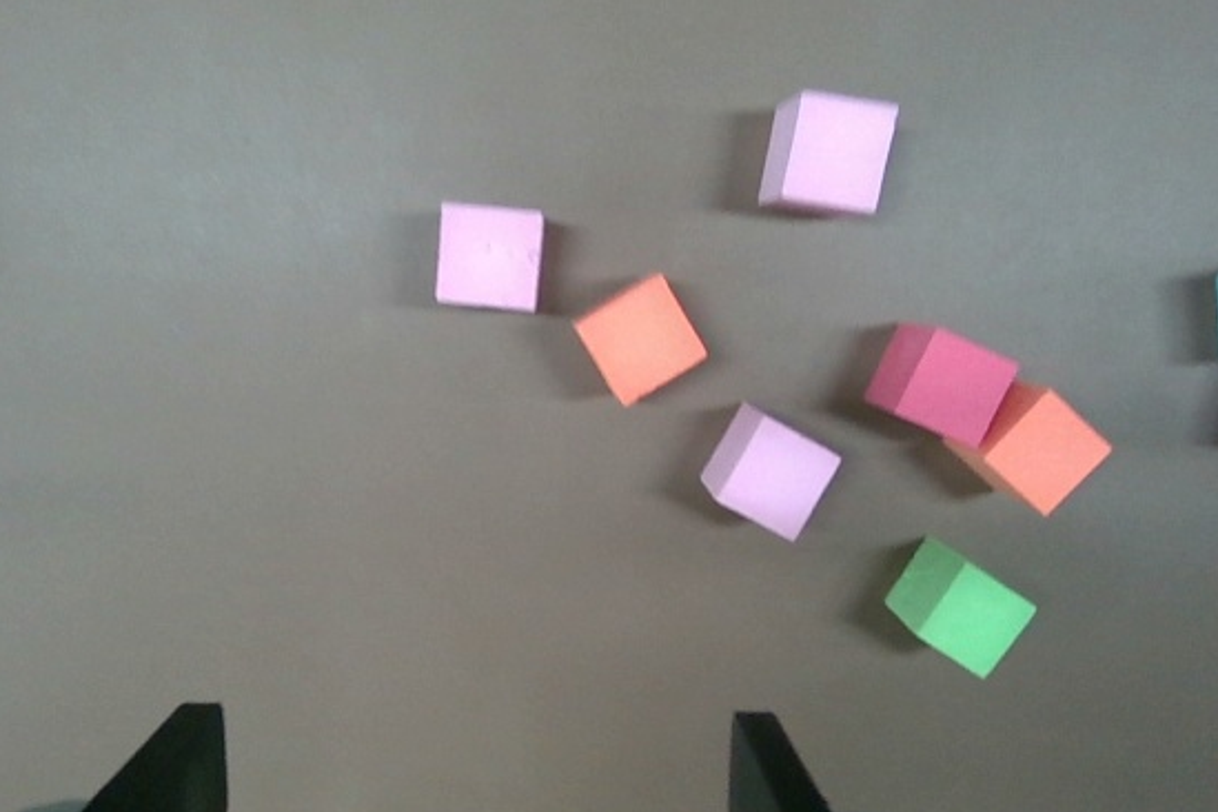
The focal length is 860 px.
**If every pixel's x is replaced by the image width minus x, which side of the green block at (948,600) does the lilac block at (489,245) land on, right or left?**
right

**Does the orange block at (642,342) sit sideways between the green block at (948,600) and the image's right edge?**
no

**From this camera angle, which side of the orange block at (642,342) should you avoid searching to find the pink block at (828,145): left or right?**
left

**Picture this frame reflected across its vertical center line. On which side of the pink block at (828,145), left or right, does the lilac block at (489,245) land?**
right

